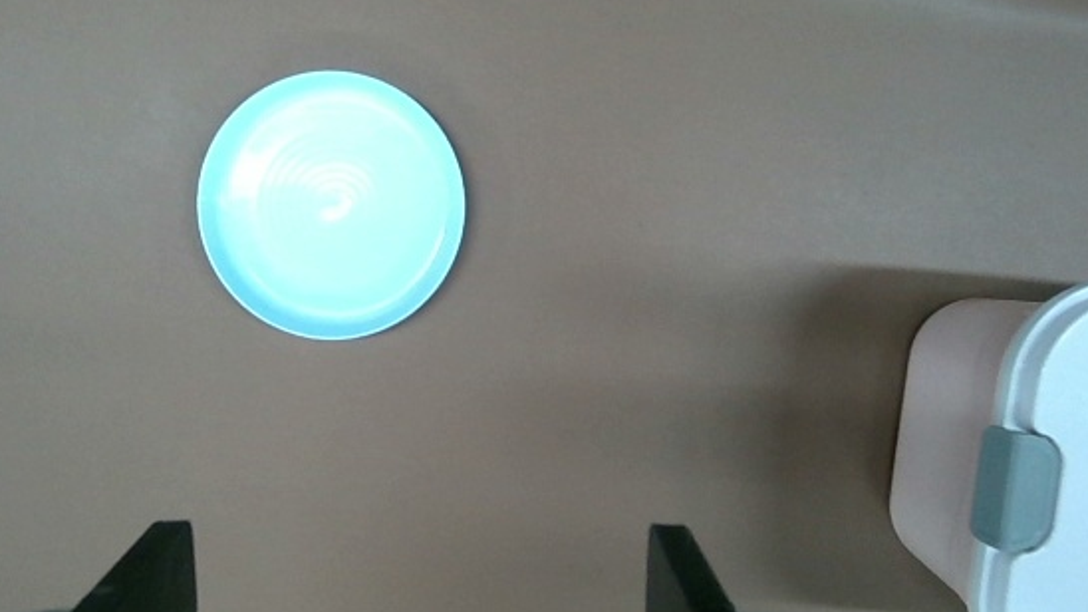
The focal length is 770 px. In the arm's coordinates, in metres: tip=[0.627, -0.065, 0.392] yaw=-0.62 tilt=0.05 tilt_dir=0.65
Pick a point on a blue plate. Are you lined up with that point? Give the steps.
Blue plate: at (332, 203)
Spot straight below the gripper: (447, 343)
Error right in the image: about -0.080 m
Error up in the image: about 0.102 m
Image right, in the arm's axes = (cos(yaw), sin(yaw)) = (cos(-0.62), sin(-0.62)) = (0.814, -0.581)
Image up, in the arm's axes = (-sin(yaw), cos(yaw)) = (0.581, 0.814)
Move = error right * image right + error up * image up = -0.080 * (0.814, -0.581) + 0.102 * (0.581, 0.814) = (-0.006, 0.130) m
Goal = tip + move = (0.627, -0.065) + (-0.006, 0.130) = (0.621, 0.065) m
Distance to move = sqrt((-0.006)^2 + 0.130^2) = 0.130 m
Lined up (within 0.02 m)? 0.130 >= 0.02, so no
